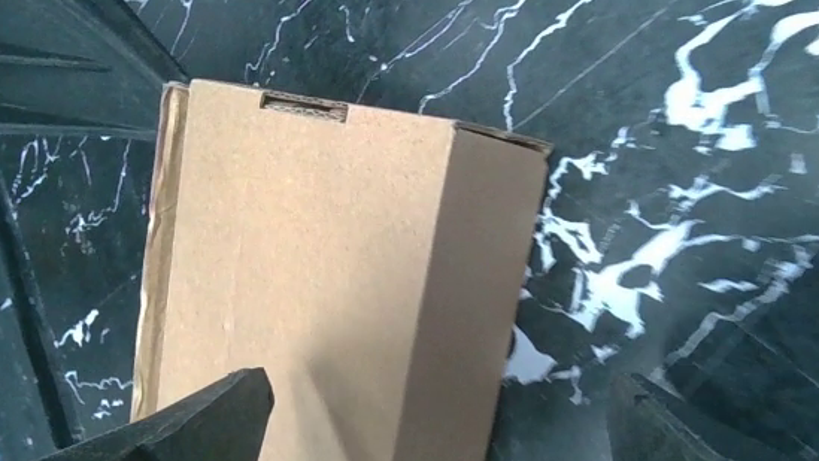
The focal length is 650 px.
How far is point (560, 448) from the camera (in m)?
0.187
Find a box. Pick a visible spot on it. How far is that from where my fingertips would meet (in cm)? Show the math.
Where the fingertips would meet: at (432, 384), depth ~ 14.9 cm
Box: at (345, 212), depth ~ 15.4 cm
Ahead = object depth - fingertip depth = 15.4 - 14.9 = 0.5 cm
Right of the fingertips ~ -2.1 cm
Down from the fingertips ~ -4.0 cm
Total distance = sqrt(ahead**2 + right**2 + down**2) = sqrt(0.5**2 + (-2.1)**2 + (-4.0)**2) = 4.5 cm
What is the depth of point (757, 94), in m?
0.153
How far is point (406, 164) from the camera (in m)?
0.143
